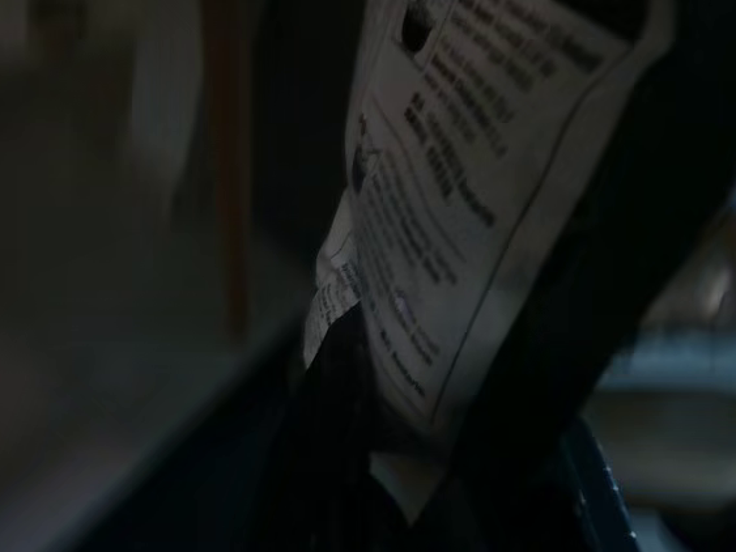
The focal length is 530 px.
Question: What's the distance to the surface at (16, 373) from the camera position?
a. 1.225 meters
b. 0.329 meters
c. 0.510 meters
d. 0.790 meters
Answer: d

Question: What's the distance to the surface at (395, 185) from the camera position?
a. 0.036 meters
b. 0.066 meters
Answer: b

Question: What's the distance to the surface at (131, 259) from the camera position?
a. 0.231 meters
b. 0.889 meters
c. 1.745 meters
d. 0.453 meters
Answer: b

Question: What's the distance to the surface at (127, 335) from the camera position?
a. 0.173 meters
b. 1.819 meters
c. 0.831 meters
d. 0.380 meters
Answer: c

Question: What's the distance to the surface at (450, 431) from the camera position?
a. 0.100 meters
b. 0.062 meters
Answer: b

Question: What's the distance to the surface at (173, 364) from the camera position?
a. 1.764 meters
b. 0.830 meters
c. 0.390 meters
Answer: b

